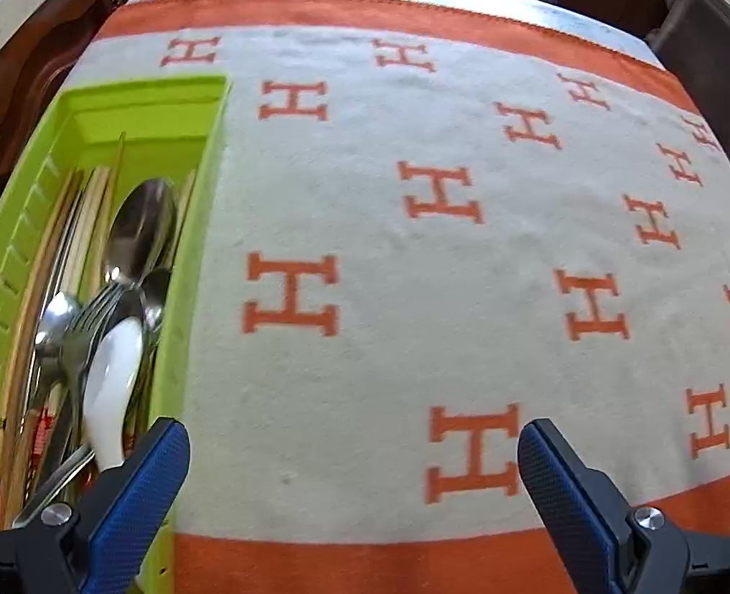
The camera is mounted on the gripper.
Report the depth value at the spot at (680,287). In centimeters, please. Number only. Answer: 25.5
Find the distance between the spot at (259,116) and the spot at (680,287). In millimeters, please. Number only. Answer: 315
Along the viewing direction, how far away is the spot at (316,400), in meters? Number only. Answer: 0.195
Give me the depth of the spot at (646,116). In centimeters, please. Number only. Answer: 34.7
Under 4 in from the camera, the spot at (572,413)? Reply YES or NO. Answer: NO.
